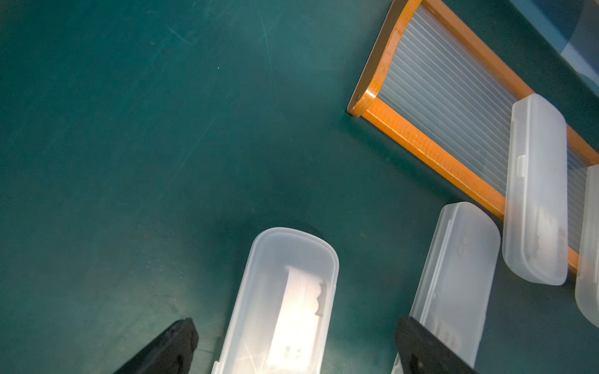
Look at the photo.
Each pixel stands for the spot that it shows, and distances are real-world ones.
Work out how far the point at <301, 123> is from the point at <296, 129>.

0.008 metres

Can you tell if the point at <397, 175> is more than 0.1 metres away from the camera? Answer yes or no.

yes

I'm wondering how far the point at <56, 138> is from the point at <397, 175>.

0.277 metres

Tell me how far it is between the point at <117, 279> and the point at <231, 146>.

0.117 metres

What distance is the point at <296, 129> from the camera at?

0.191 metres

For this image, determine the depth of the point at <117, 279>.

0.140 metres

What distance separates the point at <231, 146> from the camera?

0.173 metres

